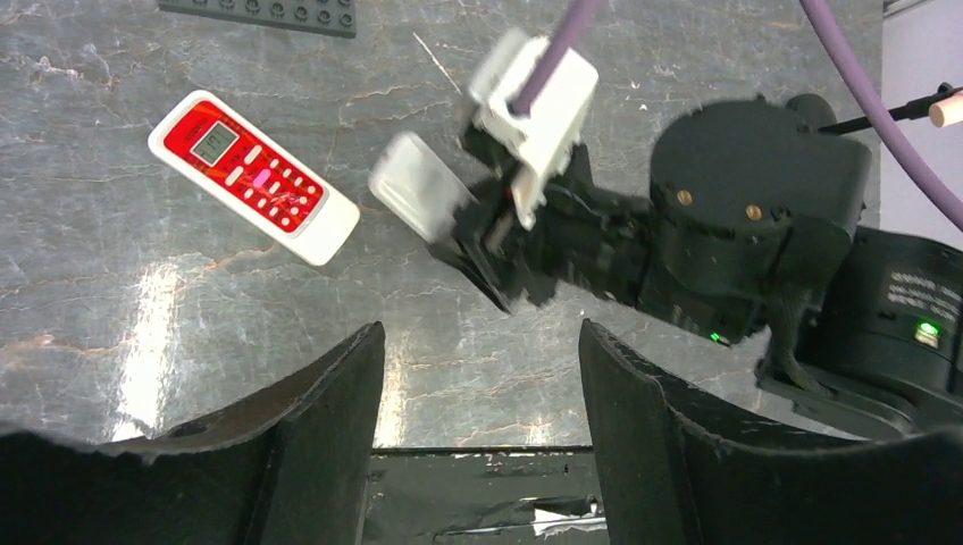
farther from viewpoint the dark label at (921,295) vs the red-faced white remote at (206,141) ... red-faced white remote
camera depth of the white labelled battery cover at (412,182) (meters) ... 0.32
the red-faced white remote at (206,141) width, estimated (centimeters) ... 5
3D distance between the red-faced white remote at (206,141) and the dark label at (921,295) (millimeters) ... 385
